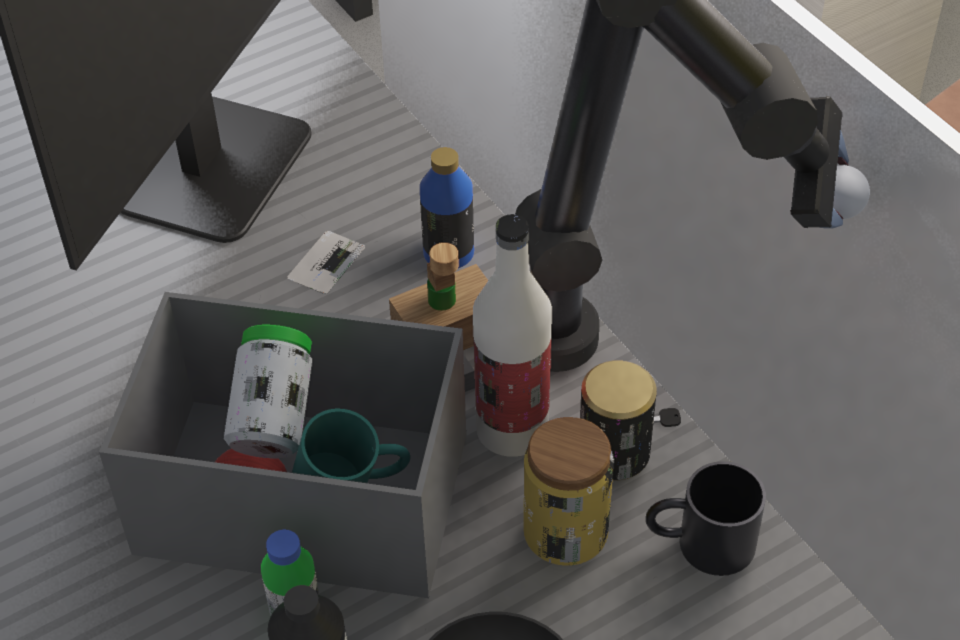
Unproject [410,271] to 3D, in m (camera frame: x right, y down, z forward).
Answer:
(-0.079, -0.055, 1.869)

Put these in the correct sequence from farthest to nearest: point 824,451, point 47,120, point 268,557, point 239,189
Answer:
point 824,451 > point 239,189 > point 47,120 > point 268,557

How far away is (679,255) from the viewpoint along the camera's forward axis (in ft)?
7.206

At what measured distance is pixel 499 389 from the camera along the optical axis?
1.615 m

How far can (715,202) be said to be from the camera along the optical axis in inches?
80.88

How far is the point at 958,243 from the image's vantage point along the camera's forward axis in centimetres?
166.6

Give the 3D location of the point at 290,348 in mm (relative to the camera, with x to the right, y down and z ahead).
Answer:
(-178, 27, 1540)

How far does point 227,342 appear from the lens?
165.7 cm

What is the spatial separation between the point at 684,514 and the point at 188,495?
18.55 inches

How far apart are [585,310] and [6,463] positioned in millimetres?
631

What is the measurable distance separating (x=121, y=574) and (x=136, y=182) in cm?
44.2

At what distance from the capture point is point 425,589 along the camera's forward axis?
1.573 meters

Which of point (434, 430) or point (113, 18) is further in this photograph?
point (113, 18)

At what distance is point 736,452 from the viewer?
2296mm

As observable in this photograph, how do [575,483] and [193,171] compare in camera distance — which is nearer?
[575,483]

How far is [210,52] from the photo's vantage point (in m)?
1.877

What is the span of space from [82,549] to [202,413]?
196mm
